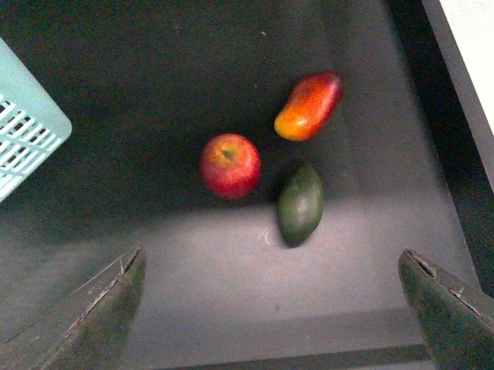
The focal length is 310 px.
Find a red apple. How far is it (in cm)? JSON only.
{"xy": [230, 159], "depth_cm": 36.0}
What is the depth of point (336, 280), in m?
0.38
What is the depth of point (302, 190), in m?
0.37
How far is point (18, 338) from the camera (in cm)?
6.2
